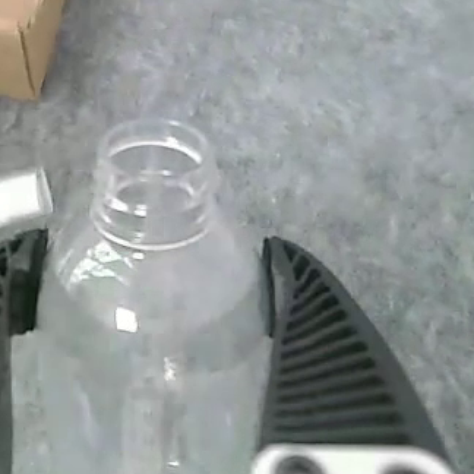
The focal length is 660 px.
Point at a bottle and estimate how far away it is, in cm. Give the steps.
Pixel: (151, 315)
Endpoints: (38, 308), (265, 308)
Apparent size = 265 - 38 = 227 px
True size ≈ 4.1 cm
Distance from the camera = focal length · true size / apparent size = 660 · 4.1 / 227 = 11.9 cm
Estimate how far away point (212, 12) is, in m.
0.298
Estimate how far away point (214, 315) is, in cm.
11.6
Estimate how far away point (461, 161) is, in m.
0.272
